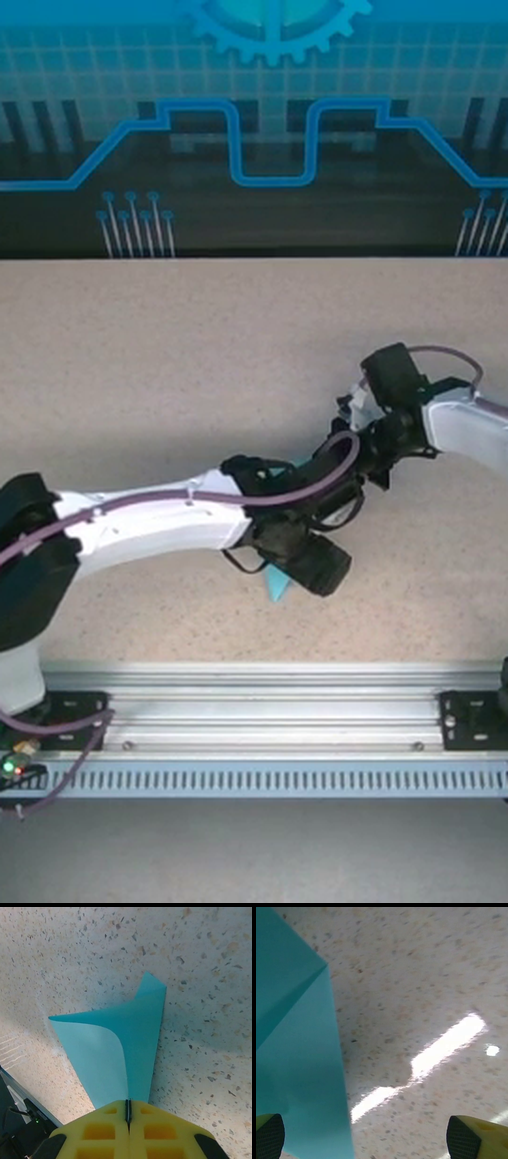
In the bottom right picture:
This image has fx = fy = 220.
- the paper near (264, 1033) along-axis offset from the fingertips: 51 mm
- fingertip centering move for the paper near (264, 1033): left: 59 mm; up: 19 mm
